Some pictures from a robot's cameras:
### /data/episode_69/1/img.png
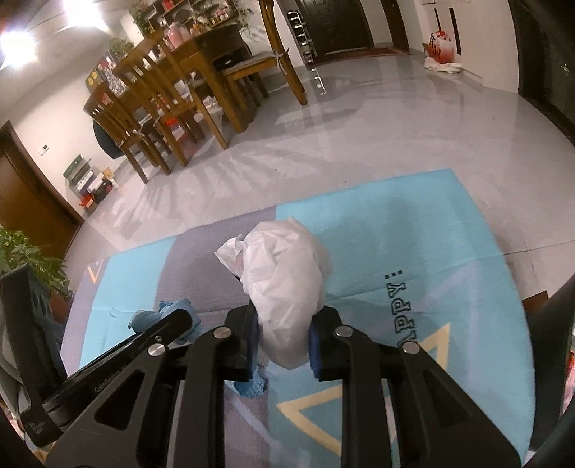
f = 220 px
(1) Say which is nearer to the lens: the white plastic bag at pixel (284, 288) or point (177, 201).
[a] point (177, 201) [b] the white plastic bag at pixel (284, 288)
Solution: b
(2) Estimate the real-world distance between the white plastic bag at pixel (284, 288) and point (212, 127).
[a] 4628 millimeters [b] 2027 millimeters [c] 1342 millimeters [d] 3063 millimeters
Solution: c
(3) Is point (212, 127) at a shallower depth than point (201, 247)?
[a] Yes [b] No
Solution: b
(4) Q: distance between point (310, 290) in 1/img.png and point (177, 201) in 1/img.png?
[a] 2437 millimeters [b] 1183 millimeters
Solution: b
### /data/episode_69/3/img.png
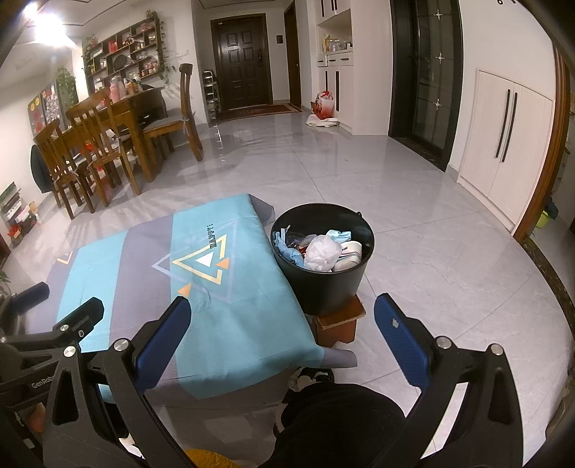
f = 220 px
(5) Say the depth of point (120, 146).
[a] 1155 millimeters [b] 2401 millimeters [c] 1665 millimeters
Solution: a
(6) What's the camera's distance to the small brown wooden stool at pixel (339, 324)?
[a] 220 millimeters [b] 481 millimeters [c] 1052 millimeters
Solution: b
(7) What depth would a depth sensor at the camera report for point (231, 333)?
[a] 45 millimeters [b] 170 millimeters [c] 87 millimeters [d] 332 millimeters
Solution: d
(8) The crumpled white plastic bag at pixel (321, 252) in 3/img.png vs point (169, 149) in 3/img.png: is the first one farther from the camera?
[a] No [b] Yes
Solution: a
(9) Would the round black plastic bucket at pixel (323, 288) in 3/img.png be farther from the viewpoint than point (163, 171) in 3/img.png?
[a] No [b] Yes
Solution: a
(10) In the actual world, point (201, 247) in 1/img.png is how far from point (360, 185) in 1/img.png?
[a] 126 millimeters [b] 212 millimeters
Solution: b
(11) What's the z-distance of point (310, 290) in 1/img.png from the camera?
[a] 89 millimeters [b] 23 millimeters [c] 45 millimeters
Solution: a
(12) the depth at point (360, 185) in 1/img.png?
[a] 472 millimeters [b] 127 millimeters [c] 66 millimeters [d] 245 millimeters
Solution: d
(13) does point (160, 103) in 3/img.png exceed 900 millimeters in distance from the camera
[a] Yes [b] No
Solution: a
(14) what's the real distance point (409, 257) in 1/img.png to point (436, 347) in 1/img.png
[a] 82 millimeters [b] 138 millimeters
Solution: a
